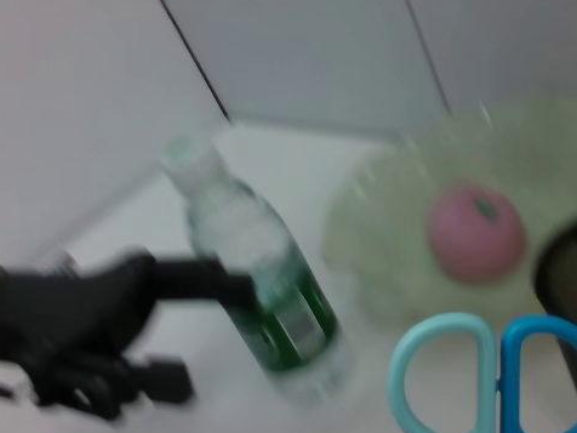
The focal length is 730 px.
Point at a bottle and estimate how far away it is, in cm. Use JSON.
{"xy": [295, 339], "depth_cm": 45.6}
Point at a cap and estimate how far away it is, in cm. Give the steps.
Pixel: (192, 160)
Endpoints: (170, 176), (215, 148)
Size in the image = √((215 - 170)² + (176 - 148)²) = 53 px
True size ≈ 3.0 cm
Depth = focal length × true size / size in the image = 730 × 3.0 / 53 = 41.3 cm
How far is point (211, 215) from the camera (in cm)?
42.9
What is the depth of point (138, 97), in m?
0.895
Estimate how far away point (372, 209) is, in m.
0.572
